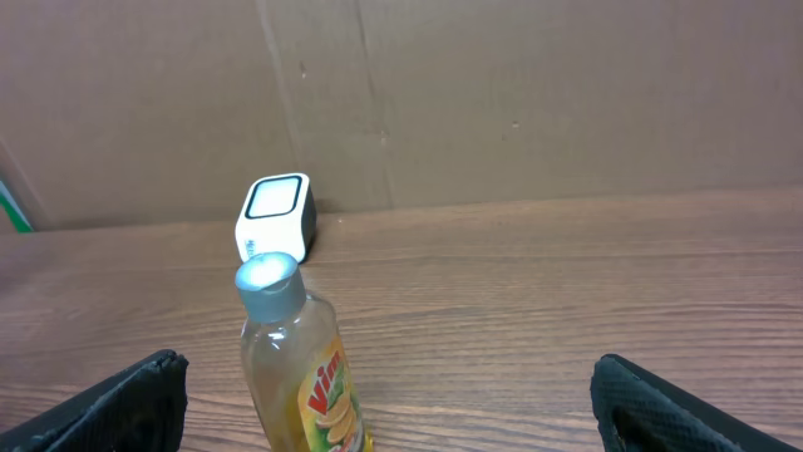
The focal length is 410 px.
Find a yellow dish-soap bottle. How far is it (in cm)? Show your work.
Location: (294, 357)
Edges: (244, 374), (342, 345)
Span in the image = sqrt((342 - 244)^2 + (374 - 345)^2) = 102 px
Physical span: about 5.4 cm
Distance from the camera = focal length * physical span / span in the image = 410 * 5.4 / 102 = 21.7 cm
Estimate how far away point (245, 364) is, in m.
0.218
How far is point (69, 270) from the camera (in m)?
0.643
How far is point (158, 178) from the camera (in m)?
0.742
